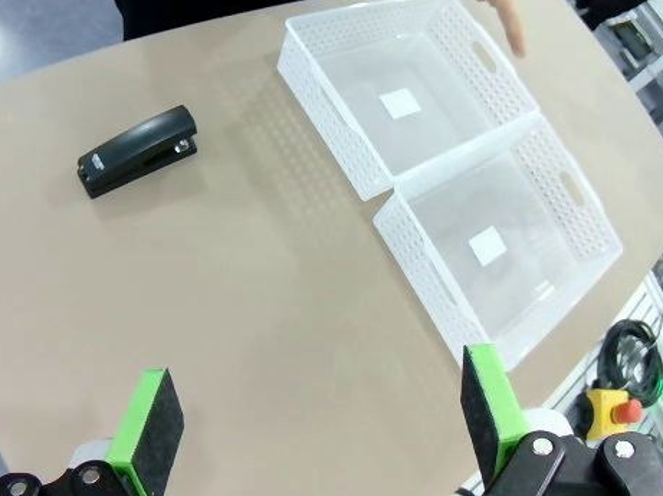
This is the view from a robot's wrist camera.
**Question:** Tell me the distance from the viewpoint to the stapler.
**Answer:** Maybe 46.0 cm.

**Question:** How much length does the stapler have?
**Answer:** I'd guess 11.7 cm.

